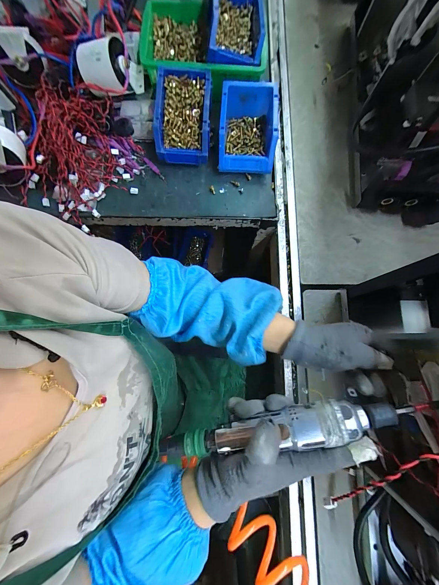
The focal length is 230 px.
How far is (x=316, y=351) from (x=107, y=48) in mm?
598

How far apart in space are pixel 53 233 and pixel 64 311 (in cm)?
7.1

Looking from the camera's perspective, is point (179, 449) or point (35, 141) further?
point (35, 141)

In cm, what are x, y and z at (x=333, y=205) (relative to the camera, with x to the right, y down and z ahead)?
(24.4, -18.6, 49.0)

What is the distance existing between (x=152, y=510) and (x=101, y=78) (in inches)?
27.26

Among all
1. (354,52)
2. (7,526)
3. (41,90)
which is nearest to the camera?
(7,526)

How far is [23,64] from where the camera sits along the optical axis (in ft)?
1.48

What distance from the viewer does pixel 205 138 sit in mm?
448

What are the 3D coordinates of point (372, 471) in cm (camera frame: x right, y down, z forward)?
(23.5, 27.5, 35.3)

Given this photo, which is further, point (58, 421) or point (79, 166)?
point (79, 166)

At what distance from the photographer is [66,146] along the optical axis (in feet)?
1.41

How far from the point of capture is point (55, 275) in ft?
0.62

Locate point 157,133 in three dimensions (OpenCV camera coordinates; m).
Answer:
(-0.119, -0.305, 0.439)

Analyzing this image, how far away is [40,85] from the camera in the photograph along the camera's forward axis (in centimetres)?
46.5

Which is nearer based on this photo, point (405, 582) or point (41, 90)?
point (405, 582)

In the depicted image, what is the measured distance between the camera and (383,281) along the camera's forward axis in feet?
1.10

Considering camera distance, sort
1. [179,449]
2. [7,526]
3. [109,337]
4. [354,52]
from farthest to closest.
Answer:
[354,52] → [179,449] → [109,337] → [7,526]

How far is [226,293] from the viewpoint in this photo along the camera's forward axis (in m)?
0.31

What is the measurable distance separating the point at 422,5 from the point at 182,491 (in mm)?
733

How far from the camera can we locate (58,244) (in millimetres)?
201

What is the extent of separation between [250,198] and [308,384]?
1.188 ft

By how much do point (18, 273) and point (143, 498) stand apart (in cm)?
26.3

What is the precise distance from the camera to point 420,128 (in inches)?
15.69
